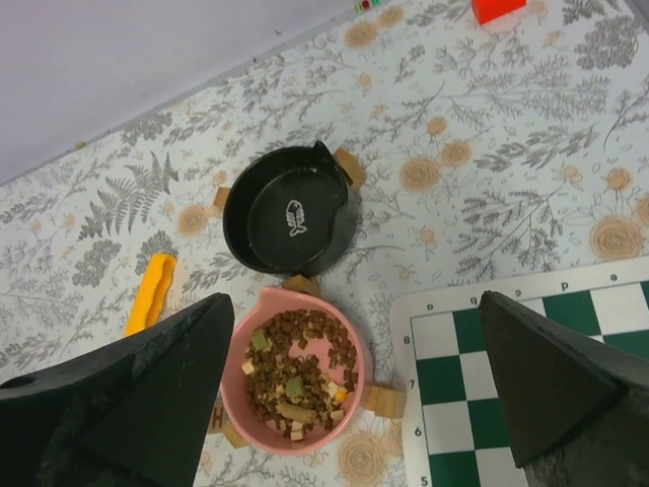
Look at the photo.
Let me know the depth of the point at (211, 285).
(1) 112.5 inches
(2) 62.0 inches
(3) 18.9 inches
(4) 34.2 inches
3
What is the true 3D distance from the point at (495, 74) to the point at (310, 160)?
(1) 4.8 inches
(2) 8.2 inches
2
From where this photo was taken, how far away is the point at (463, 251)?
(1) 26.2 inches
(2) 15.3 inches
2
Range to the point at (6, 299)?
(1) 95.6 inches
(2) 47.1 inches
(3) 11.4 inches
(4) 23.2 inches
4
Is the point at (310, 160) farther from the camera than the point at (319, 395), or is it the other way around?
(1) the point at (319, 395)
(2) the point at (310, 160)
2
